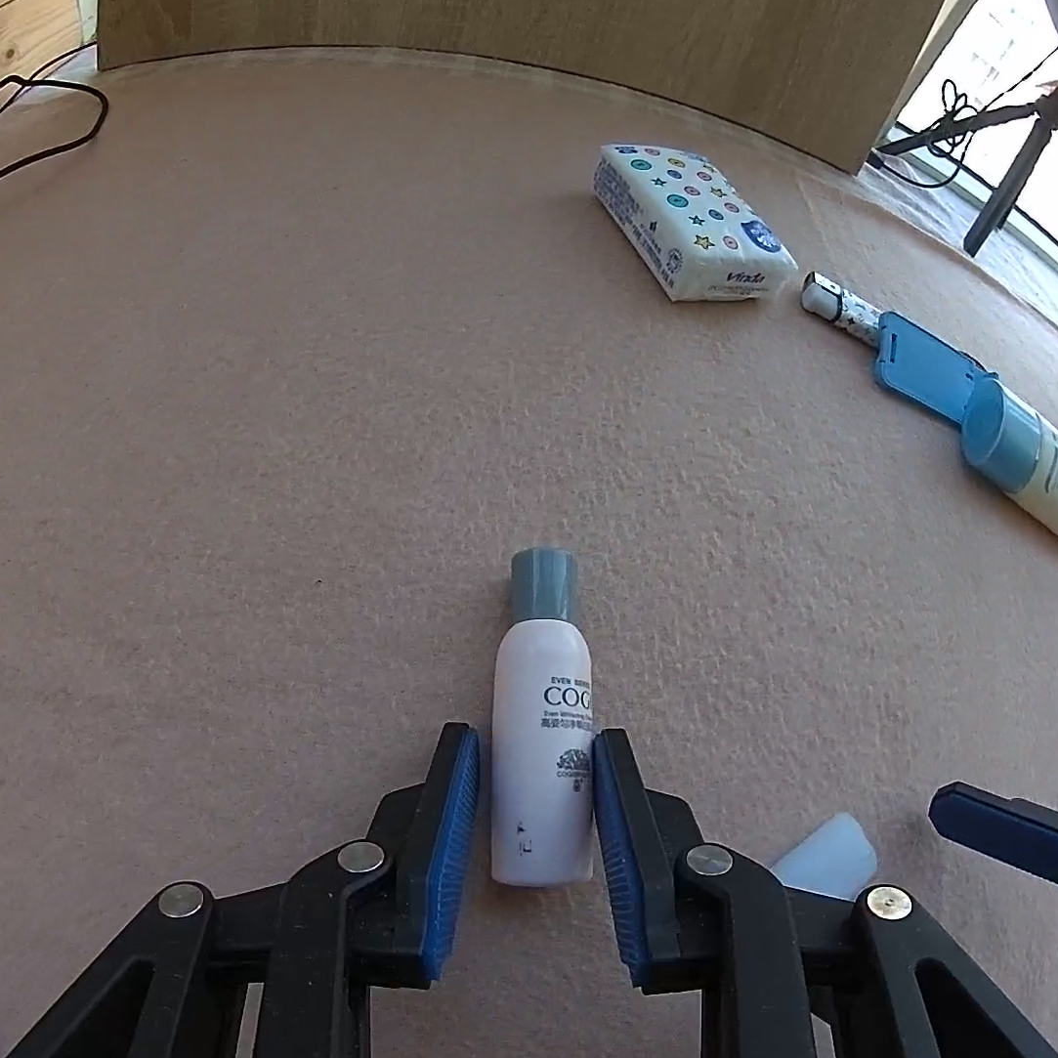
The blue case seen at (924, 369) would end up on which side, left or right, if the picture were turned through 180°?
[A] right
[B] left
[B]
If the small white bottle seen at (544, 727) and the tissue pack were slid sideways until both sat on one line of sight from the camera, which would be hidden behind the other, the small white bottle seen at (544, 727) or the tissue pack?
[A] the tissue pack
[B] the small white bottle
[A]
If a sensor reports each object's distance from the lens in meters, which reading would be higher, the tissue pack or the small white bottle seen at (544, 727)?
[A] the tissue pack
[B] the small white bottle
[A]
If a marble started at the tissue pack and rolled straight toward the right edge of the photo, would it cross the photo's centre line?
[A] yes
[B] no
[B]
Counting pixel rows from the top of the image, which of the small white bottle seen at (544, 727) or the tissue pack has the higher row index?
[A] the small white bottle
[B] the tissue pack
[A]
